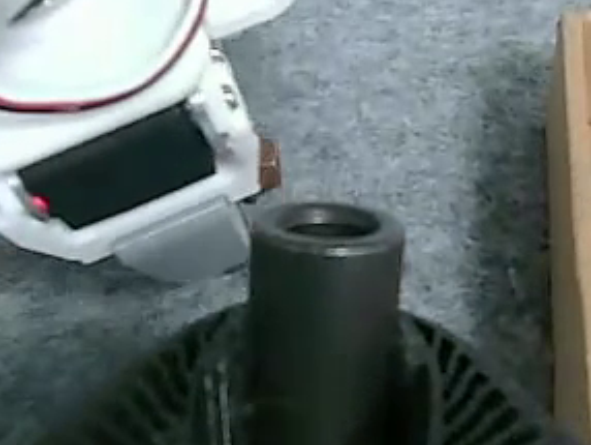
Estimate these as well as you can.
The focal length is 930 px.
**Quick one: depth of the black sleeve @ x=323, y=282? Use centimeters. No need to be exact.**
11 cm

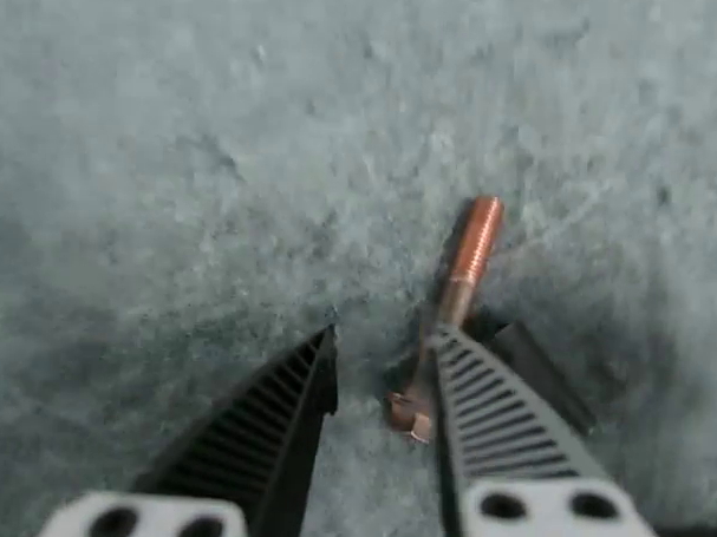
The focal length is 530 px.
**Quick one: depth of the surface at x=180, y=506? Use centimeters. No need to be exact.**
7 cm

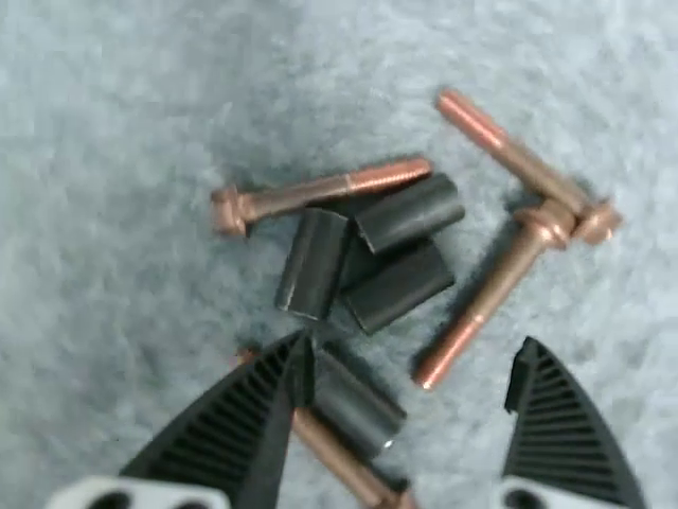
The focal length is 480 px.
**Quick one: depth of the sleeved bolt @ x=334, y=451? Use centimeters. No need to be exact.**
14 cm

